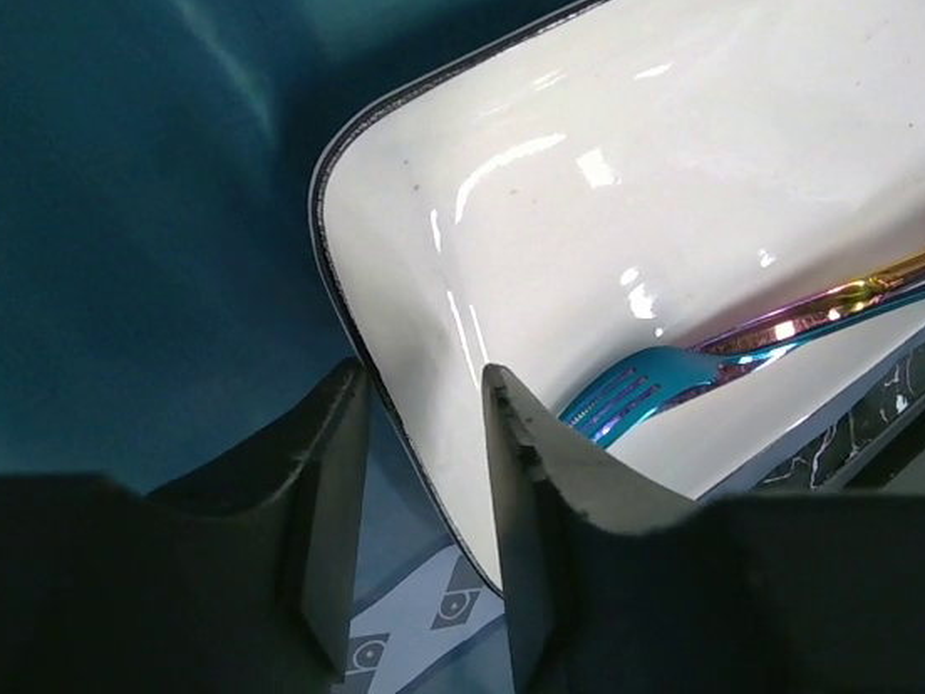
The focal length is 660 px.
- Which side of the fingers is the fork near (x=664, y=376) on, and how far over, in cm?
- 6.7 cm to the right, approximately.
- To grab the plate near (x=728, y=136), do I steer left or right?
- From what I can see, right.
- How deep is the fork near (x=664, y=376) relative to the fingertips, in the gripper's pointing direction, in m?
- Approx. 0.022 m.
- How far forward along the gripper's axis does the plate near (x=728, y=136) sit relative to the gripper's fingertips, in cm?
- That'd be 7.2 cm.
